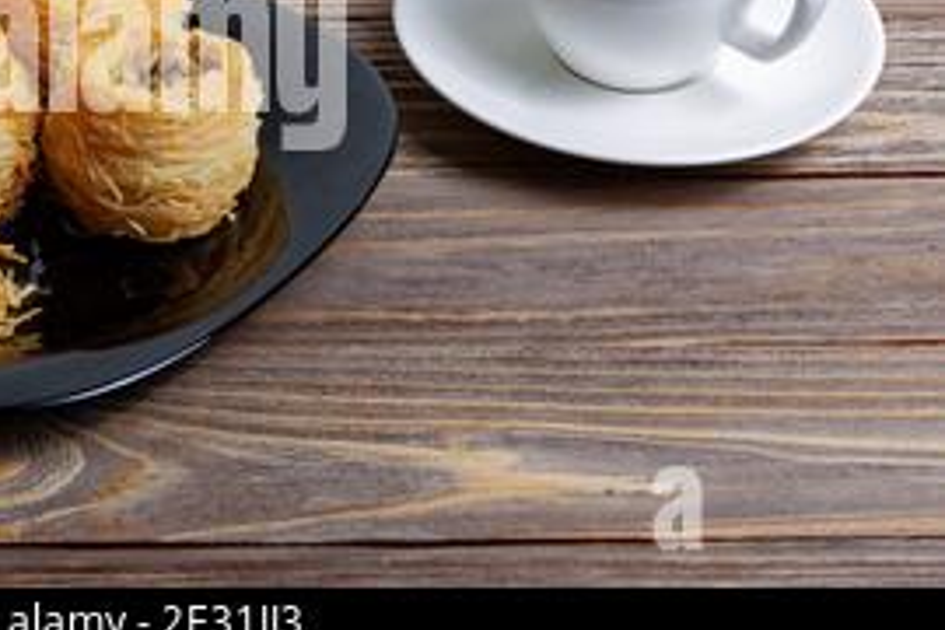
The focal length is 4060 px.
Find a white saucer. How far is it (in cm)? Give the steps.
Position in the image: (617, 124)
Endpoints: (397, 26), (855, 106)
Size in the image = √((855 − 397)² + (106 − 26)²) = 465 px
Physical size ≈ 12.2 cm
Distance = focal length × physical size / size in the image = 4060 × 12.2 / 465 = 106.5 cm
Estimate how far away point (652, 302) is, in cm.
99.7
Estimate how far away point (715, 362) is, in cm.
97.8
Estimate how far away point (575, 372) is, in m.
0.975
